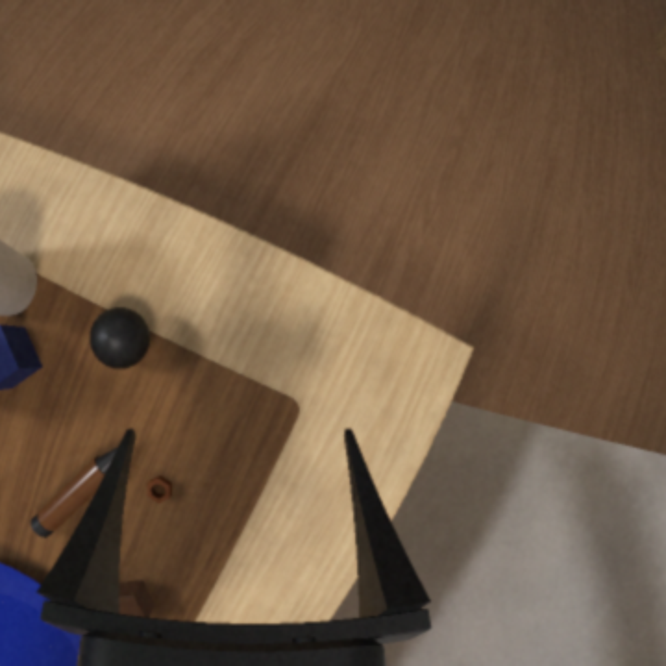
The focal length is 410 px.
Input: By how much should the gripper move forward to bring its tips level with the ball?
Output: I'd say 9.6 centimeters.
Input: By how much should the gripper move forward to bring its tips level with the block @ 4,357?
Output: I'd say 9.1 centimeters.
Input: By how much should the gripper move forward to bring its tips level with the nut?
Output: I'd say 5.0 centimeters.
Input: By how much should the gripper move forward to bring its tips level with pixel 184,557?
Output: I'd say 1.7 centimeters.
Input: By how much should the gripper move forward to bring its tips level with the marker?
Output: I'd say 3.7 centimeters.
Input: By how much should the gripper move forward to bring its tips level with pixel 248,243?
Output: I'd say 17.0 centimeters.
